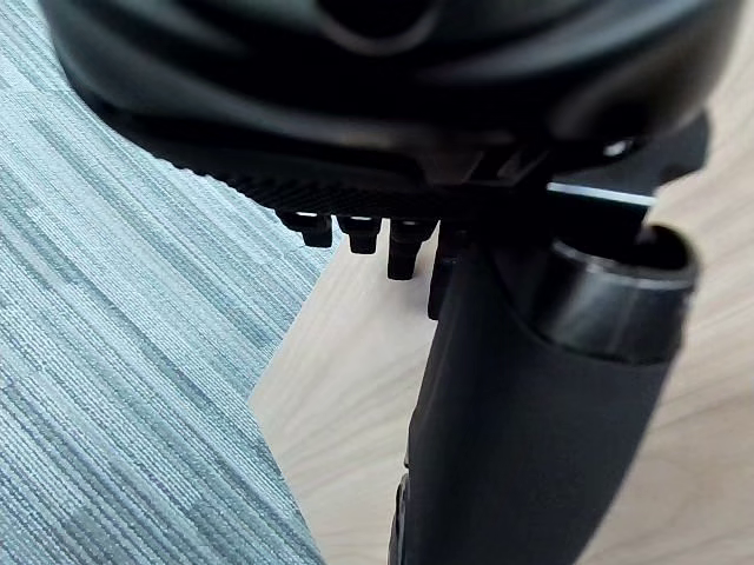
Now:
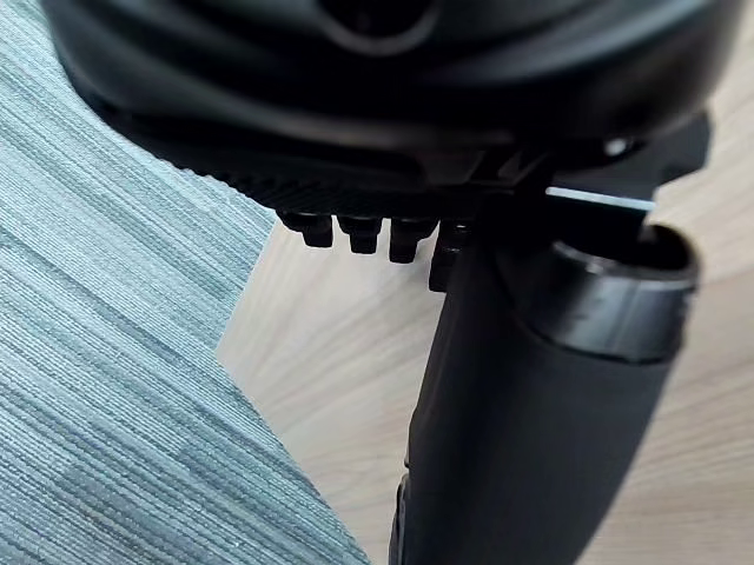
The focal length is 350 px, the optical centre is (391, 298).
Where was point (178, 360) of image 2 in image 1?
[208, 406]
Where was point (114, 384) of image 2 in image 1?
[142, 425]
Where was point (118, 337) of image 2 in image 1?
[156, 377]
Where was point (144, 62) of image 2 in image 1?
on the gripper
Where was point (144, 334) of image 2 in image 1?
[181, 377]
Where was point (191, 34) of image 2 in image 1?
on the gripper
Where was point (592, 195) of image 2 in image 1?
moved
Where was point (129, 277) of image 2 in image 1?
[178, 319]
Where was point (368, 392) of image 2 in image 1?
[400, 463]
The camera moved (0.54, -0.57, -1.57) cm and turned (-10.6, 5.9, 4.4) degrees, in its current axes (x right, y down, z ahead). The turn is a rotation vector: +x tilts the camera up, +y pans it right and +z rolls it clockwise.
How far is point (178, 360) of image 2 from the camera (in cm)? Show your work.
Match in image 1: (208, 406)
Lens distortion: small
Without the rotation = (208, 406) rotated by (10.6, -5.9, -4.4) degrees = (175, 358)
Shift in x = 175 - 178 = -3 px, too small to triangulate
Depth: about 47.6 cm
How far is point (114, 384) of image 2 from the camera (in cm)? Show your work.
Match in image 1: (142, 425)
Lens distortion: small
Without the rotation = (142, 425) rotated by (10.6, -5.9, -4.4) degrees = (108, 383)
Shift in x = 108 - 114 = -6 px, too small to triangulate
Depth: about 42.7 cm
